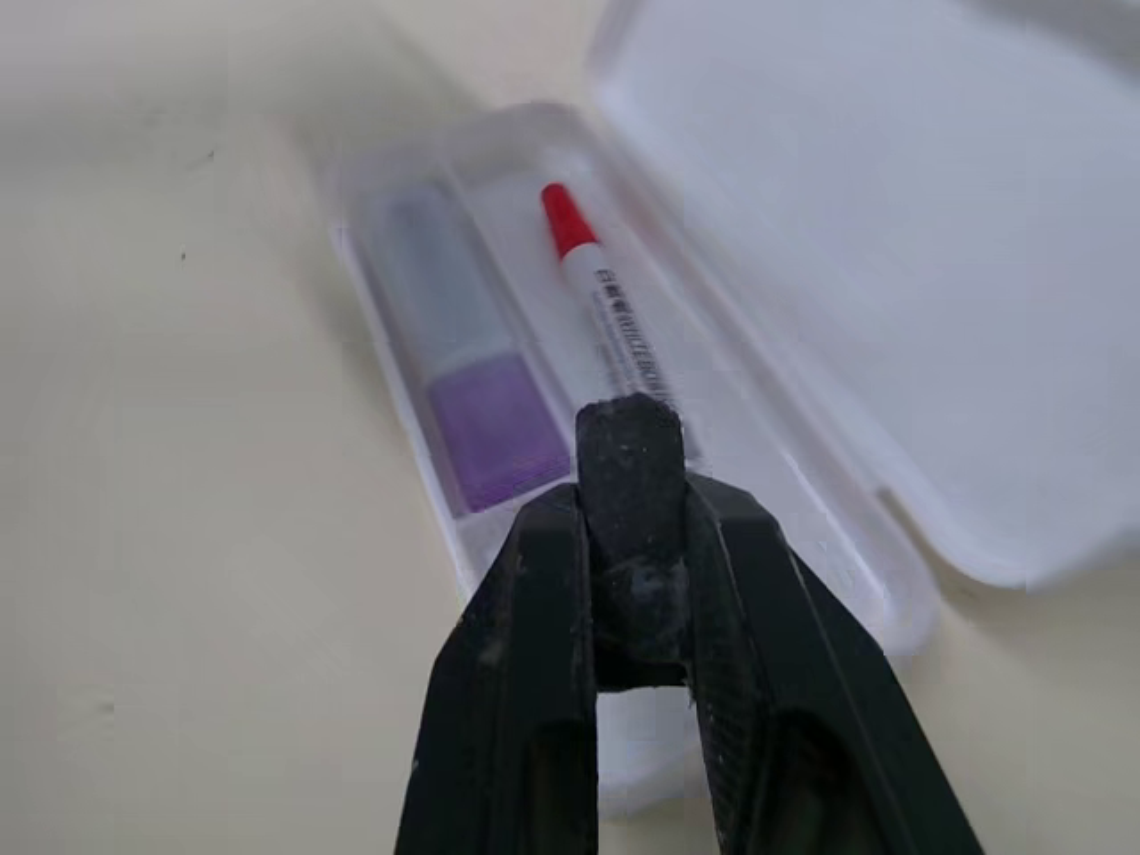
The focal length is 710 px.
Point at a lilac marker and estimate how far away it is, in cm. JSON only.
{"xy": [504, 444], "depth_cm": 16.5}
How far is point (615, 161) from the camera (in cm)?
22.3
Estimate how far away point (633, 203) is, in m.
0.21
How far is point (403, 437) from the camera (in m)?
0.18
